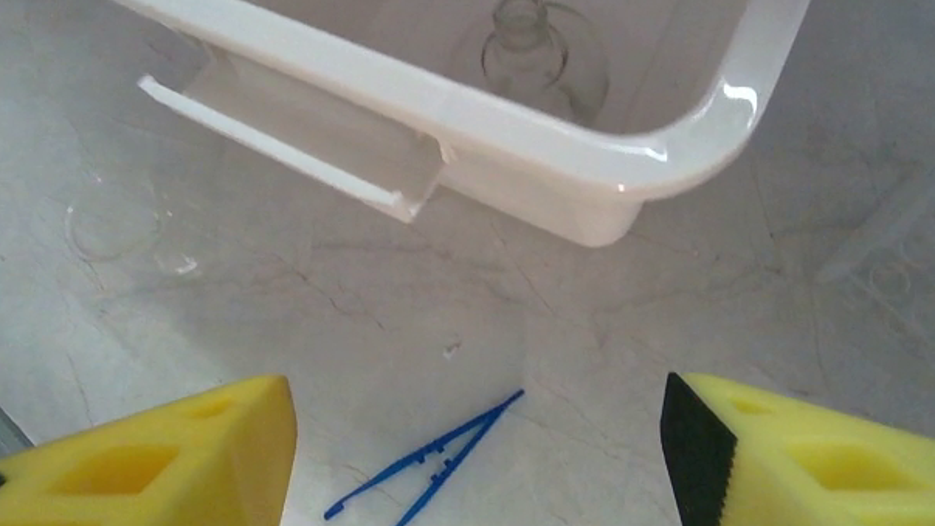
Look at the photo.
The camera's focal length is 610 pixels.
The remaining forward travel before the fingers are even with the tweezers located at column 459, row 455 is 0.125 meters.
